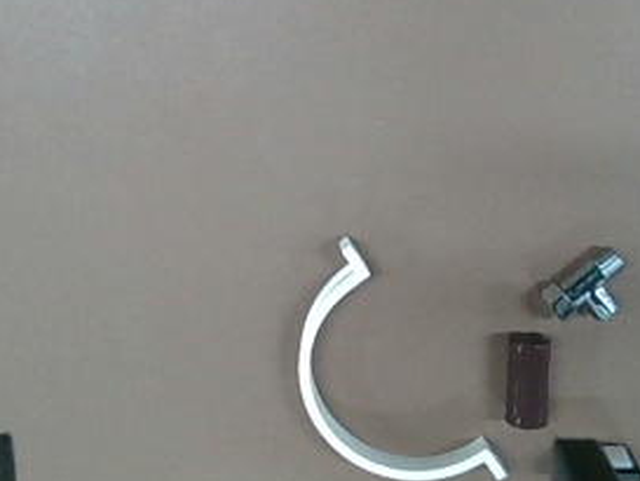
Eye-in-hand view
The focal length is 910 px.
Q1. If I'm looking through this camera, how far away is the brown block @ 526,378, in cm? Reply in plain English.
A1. In camera coordinates, the brown block @ 526,378 has a depth of 62.9 cm.

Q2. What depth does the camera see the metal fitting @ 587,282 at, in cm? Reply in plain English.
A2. Seen from the camera, the metal fitting @ 587,282 lies at a depth of 62.1 cm.

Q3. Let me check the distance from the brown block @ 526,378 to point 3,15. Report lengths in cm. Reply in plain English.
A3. The distance separating the brown block @ 526,378 and point 3,15 is roughly 43.3 cm.

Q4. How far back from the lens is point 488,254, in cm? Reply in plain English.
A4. In this image, the depth of point 488,254 is roughly 63.7 cm.

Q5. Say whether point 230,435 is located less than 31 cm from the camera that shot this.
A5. no

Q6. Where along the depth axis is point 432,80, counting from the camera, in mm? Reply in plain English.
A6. The range from the camera to point 432,80 is 612 mm.

